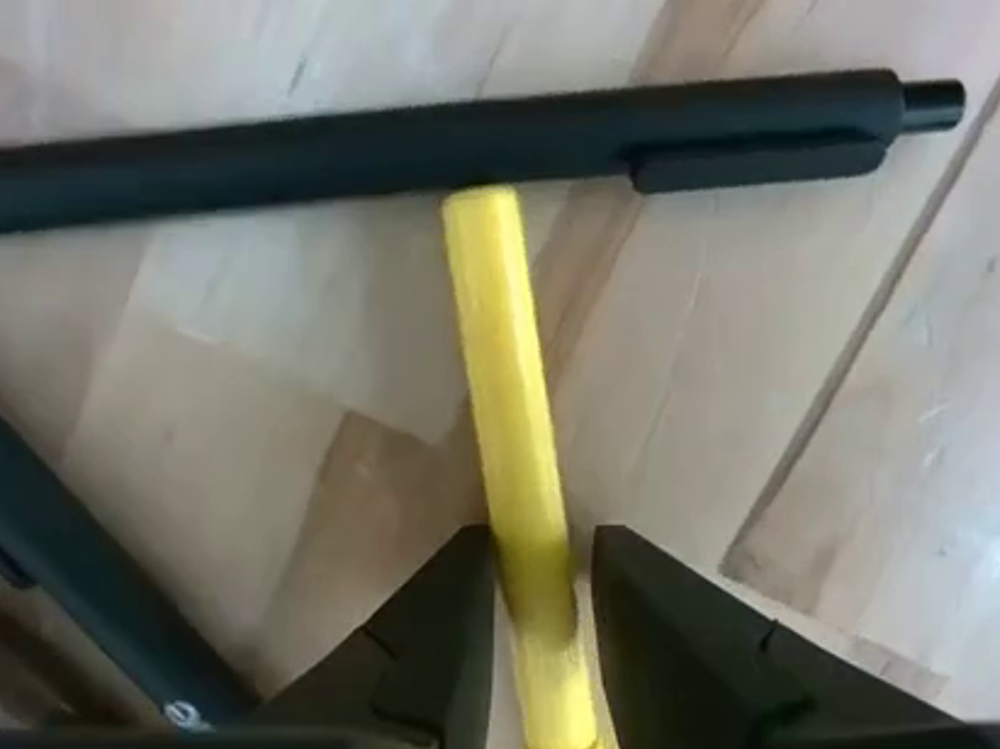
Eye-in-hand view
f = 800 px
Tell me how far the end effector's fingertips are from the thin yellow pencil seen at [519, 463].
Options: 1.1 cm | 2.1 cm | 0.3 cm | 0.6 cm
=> 2.1 cm
